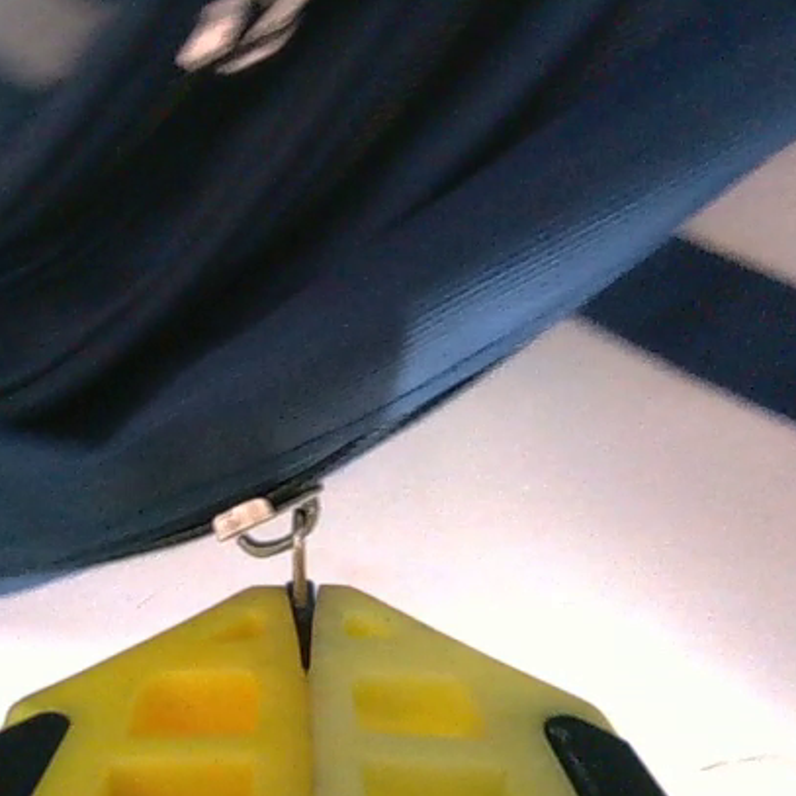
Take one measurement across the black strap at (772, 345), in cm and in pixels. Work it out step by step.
True size ~ 2.2 cm
Edge pixels: (751, 399), (795, 288)
Size in pixels = sqrt((795 - 751)**2 + (399 - 288)**2) = 119 px
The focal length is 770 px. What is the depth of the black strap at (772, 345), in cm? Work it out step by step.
Distance from the camera = focal length * true size / size in pixels = 770 * 2.2 / 119 = 14.2 cm
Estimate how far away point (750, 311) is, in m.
0.142
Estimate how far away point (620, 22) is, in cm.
12.7
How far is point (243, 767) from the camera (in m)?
0.058
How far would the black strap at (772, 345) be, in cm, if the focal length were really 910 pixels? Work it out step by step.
Distance from the camera = focal length * true size / size in pixels = 910 * 2.2 / 119 = 16.8 cm
